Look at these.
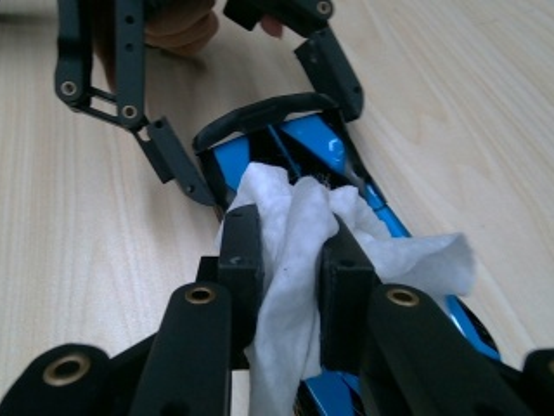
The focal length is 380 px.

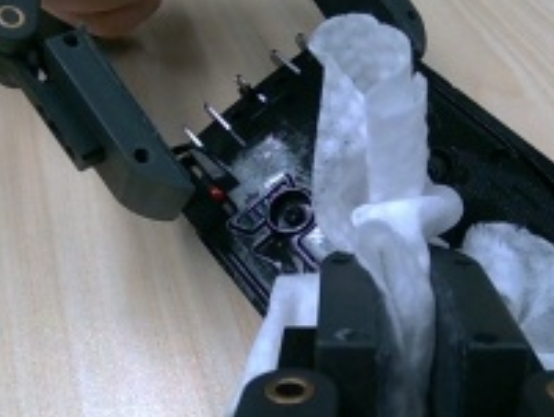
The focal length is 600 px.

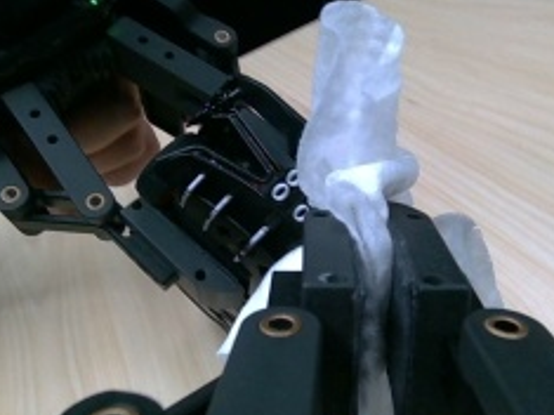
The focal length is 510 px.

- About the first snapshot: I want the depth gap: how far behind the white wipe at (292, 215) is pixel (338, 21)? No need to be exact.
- Something like 7 in.
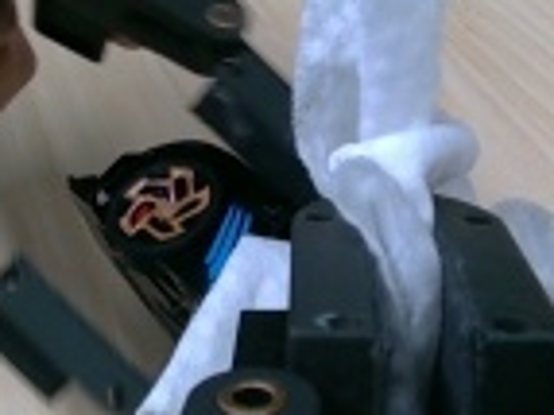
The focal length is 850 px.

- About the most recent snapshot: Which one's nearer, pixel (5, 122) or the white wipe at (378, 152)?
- Going with the white wipe at (378, 152).
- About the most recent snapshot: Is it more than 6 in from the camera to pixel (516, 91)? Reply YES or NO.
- YES
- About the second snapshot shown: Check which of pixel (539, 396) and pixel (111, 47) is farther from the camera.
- I think pixel (111, 47).
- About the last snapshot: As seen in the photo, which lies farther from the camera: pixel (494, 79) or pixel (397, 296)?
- Pixel (494, 79) is deeper.
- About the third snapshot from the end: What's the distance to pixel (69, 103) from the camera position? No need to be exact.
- Depth: 5 in.
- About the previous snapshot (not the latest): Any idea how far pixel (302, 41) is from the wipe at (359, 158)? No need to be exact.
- 17 in or so.
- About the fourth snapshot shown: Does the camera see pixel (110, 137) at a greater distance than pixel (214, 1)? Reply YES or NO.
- YES
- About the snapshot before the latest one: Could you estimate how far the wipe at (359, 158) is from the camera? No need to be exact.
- The depth is 4 in.
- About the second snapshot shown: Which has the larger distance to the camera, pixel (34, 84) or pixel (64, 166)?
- I think pixel (64, 166).
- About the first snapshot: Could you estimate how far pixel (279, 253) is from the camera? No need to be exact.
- I'd estimate 3 in.
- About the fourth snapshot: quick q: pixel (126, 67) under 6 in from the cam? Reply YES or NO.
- NO
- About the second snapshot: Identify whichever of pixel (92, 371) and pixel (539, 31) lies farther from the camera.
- Probably pixel (539, 31).
